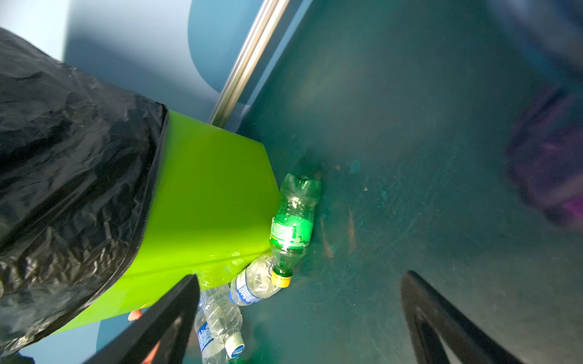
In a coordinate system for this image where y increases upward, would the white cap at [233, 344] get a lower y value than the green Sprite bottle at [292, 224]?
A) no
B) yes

B)

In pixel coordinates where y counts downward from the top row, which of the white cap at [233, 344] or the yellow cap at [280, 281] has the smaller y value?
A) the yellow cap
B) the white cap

A)

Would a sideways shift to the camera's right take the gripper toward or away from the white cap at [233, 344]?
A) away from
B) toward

A)

